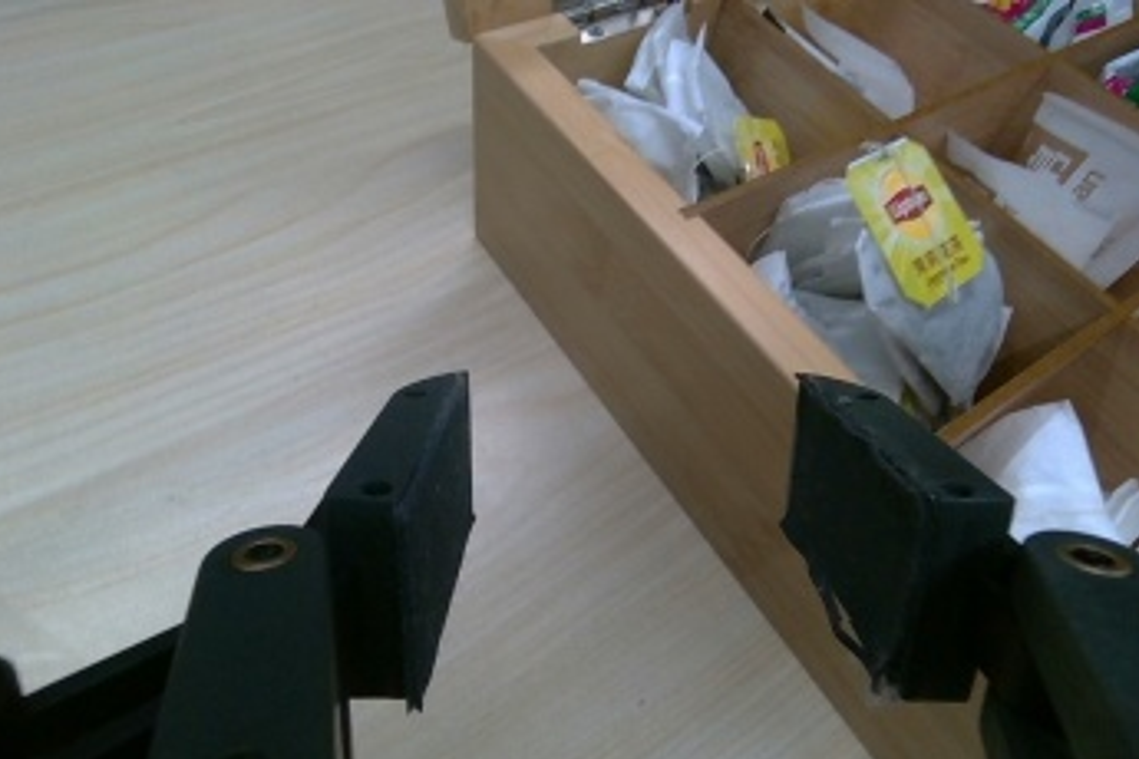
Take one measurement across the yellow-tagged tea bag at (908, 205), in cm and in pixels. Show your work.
Actual size ~ 3.3 cm
Edges: (879, 149), (953, 289)
Apparent size = sqrt((953 - 879)**2 + (289 - 149)**2) = 158 px
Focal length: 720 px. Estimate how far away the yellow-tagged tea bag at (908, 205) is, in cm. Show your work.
Distance = focal length * actual size / apparent size = 720 * 3.3 / 158 = 15.0 cm
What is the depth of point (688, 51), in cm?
19.8
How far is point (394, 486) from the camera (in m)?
0.075
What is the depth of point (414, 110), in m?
0.285
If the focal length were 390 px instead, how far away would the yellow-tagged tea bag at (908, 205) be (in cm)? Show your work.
Distance = focal length * actual size / apparent size = 390 * 3.3 / 158 = 8.1 cm
